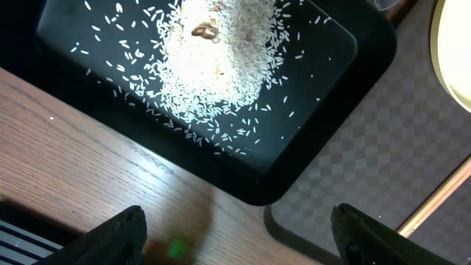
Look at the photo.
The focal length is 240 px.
### Where do I need to move, side to side and up and down, to be pointing at the black tray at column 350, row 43, in centimeters?
10.2 right and 5.1 up

### Along the approach direction, how far must the gripper still advance to reach the black tray, in centimeters? Leave out the unit.
15.7

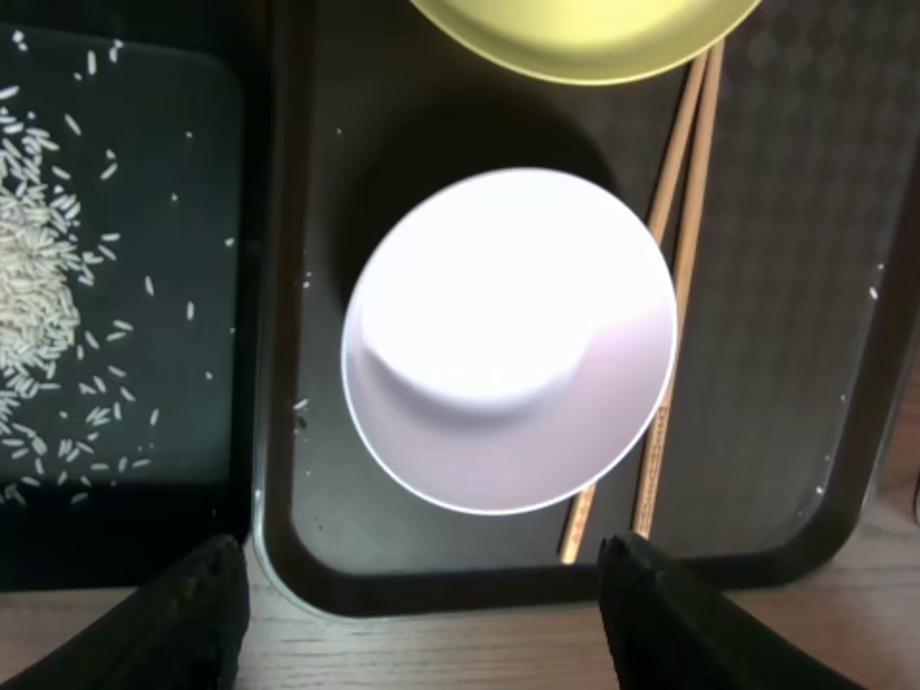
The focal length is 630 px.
### Where do I need to move, side to side and up and down, to be pointing at the black tray at column 855, row 75, in centimeters?
18.8 right and 6.0 up

### Along the approach direction, how far must the gripper still advance to reach the black tray at column 855, row 75, in centimeters? Leave out the unit.
21.9

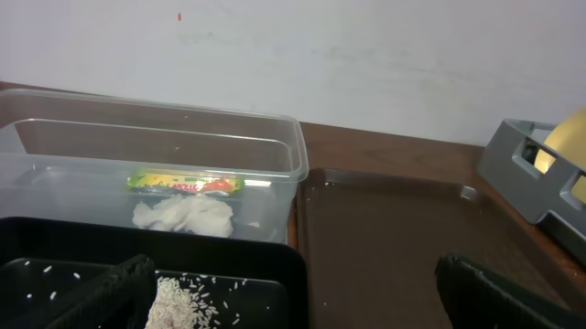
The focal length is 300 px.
### Along the approach direction, how far must the gripper still advance to reach the black tray at column 76, row 247, in centimeters? Leave out the unit.
13.2

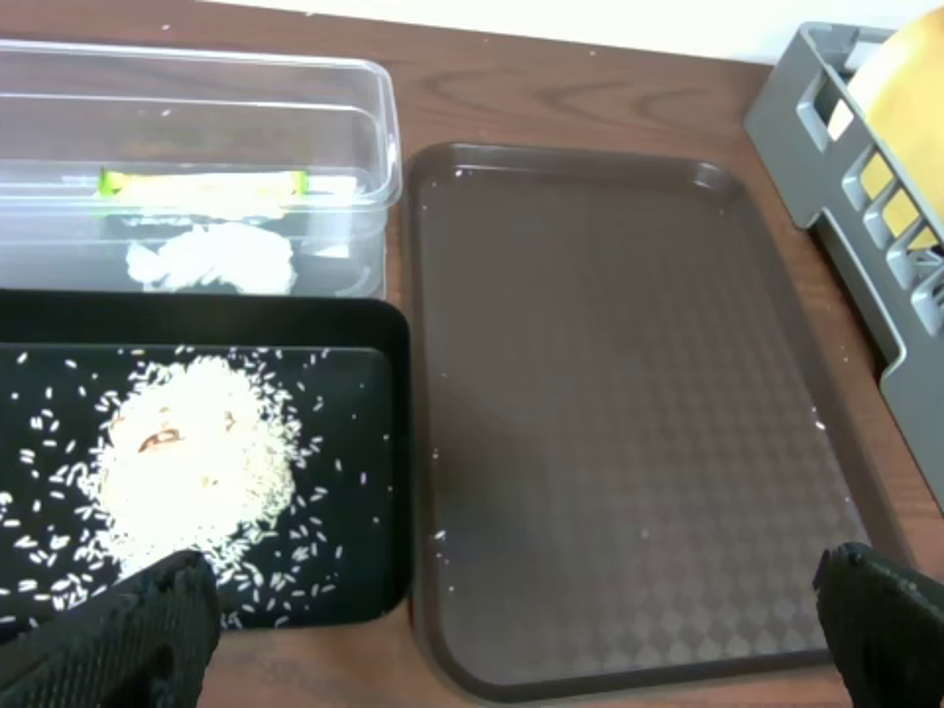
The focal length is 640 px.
### Along the approach direction, how far must the gripper still advance to reach the black tray at column 648, row 480, in centimeters? Leave out the unit.
25.0

